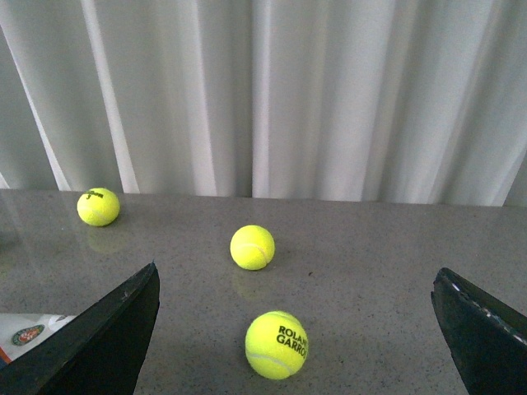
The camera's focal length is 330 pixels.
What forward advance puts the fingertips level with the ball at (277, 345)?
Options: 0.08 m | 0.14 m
0.14 m

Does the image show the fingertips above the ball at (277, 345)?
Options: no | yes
yes

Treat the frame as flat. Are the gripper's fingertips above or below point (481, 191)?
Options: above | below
below

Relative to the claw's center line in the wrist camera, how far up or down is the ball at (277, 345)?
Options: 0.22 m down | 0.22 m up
0.22 m down

